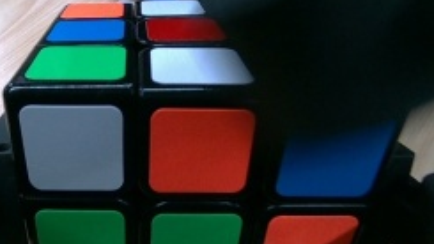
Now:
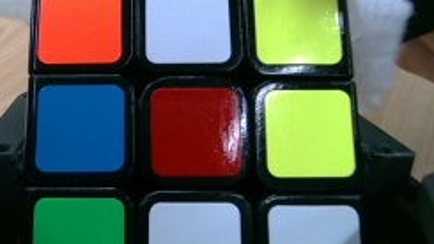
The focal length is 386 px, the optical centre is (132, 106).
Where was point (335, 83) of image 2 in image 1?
moved
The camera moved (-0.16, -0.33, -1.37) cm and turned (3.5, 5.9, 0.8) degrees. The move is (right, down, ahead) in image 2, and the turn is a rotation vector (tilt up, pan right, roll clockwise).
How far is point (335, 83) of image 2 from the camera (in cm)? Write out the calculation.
Match in image 1: it moved, so can't triangulate
Depth ≈ 7.0 cm
